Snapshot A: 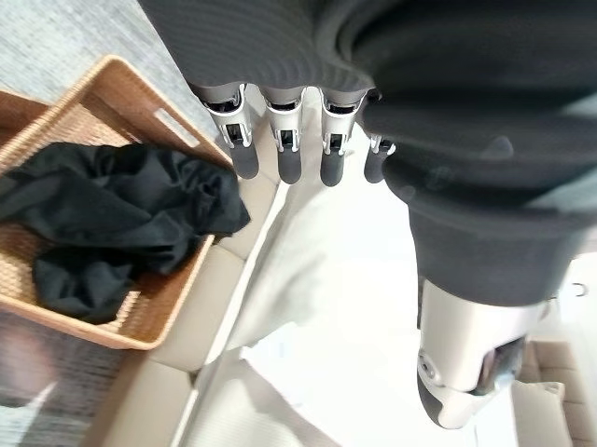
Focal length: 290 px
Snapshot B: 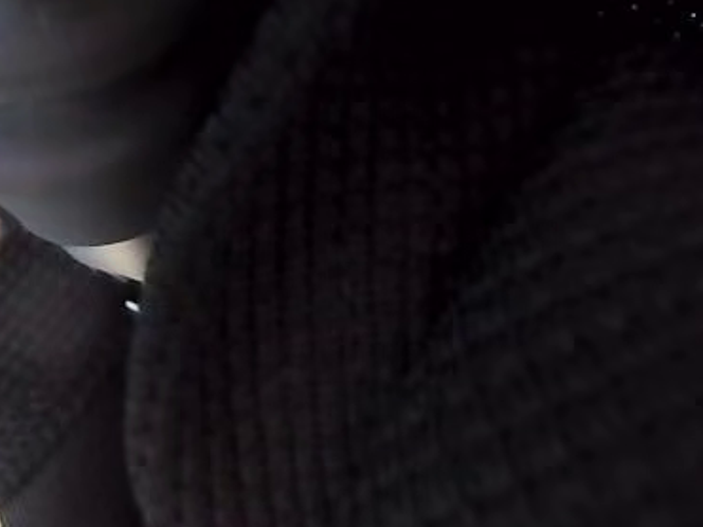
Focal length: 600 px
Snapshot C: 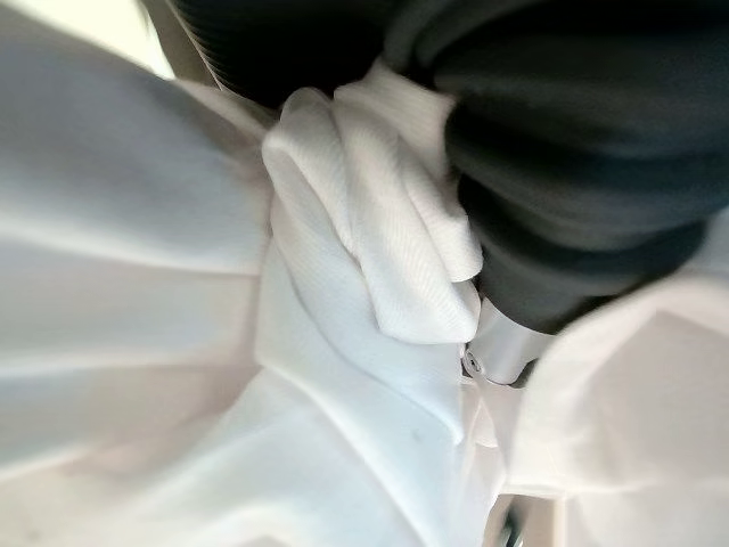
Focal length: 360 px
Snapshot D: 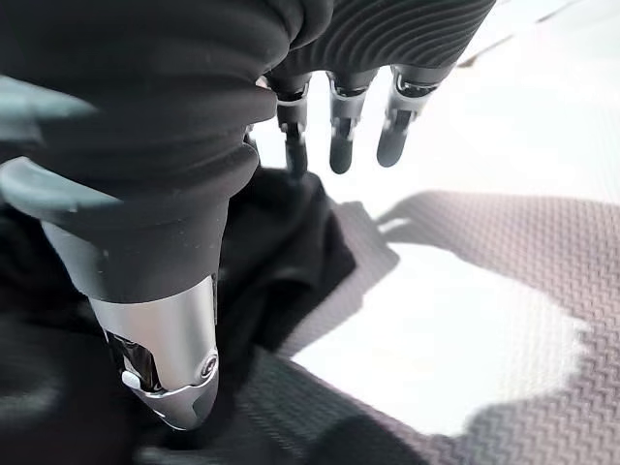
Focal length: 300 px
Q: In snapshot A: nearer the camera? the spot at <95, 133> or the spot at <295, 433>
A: The spot at <295, 433>
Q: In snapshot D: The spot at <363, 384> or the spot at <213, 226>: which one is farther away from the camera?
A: The spot at <363, 384>
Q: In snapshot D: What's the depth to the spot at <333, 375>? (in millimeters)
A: Around 127mm
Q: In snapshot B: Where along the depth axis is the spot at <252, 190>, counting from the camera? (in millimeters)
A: Around 49mm
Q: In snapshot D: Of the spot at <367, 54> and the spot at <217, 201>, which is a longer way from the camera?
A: The spot at <367, 54>
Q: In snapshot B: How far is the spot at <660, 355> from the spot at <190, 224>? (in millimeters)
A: Around 34mm
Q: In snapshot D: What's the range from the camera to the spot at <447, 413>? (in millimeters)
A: Around 108mm
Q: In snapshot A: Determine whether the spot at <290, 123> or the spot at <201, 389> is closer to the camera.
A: The spot at <290, 123>
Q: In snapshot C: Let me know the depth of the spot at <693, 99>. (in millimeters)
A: Around 45mm
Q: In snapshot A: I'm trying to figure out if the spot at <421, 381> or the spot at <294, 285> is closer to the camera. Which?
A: The spot at <421, 381>
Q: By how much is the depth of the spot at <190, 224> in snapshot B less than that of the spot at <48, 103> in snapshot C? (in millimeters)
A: 23mm
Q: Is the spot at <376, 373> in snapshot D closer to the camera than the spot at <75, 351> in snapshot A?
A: Yes
